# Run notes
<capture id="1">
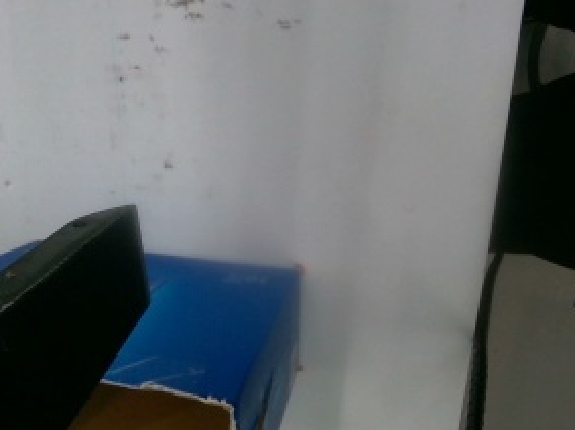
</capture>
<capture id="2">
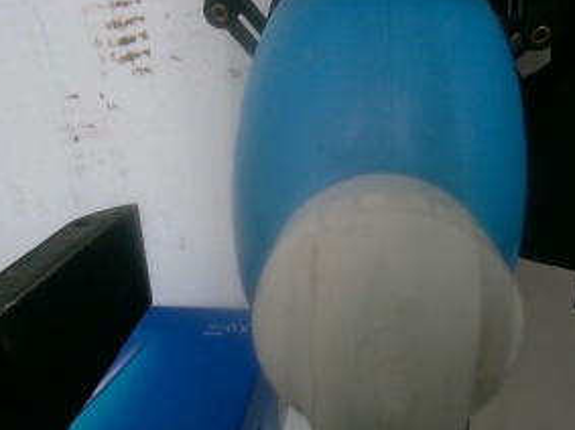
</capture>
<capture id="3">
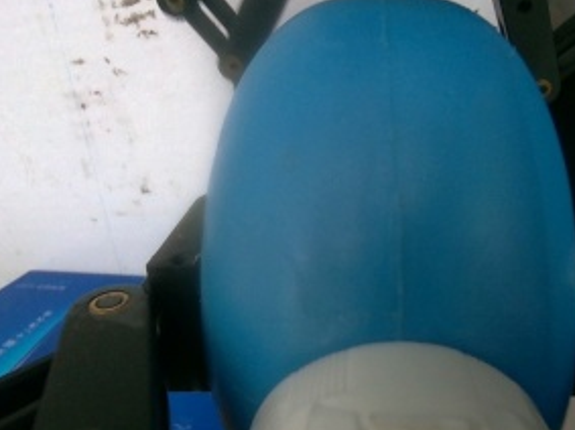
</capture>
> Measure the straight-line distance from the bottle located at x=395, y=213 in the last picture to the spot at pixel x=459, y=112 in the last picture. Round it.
0.02m
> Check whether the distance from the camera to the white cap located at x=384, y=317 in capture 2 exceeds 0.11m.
No
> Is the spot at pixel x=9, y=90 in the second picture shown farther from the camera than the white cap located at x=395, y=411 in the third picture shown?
Yes
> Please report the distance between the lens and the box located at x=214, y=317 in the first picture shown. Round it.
0.30m
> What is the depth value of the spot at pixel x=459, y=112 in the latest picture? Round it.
0.06m
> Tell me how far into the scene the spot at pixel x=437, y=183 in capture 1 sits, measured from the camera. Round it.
0.32m
